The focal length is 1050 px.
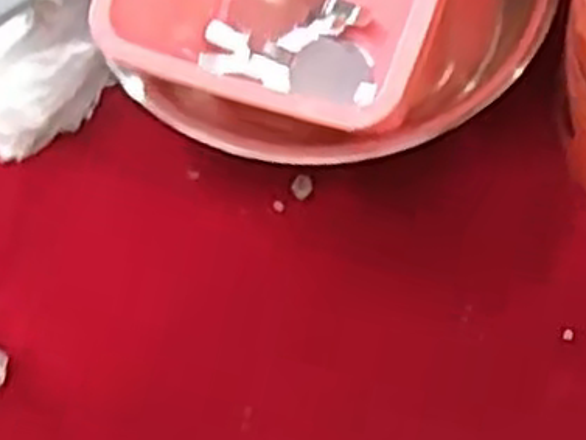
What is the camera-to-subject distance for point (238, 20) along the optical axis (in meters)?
0.758

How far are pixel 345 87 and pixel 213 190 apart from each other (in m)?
0.116

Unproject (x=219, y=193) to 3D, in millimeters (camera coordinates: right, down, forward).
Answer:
(-49, -17, 713)

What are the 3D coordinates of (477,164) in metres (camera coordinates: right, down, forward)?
(0.126, -0.038, 0.709)

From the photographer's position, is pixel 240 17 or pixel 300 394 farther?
pixel 240 17

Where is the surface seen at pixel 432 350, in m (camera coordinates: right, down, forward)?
(0.090, 0.084, 0.664)

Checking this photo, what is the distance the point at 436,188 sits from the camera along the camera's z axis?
0.709 metres

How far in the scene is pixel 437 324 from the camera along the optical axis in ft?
2.192

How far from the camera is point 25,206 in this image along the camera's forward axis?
71.3 cm

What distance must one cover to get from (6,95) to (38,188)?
6.8cm

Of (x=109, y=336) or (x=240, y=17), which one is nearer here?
(x=109, y=336)

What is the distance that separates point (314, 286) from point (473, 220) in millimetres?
117

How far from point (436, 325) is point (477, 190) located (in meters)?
0.100

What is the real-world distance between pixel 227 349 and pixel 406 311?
0.117 meters

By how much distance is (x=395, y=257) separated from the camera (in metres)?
0.688

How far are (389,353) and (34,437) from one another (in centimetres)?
22.3

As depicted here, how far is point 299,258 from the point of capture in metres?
0.684

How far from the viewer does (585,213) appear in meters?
0.683

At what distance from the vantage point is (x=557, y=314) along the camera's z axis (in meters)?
0.659

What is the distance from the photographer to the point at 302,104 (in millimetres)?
586
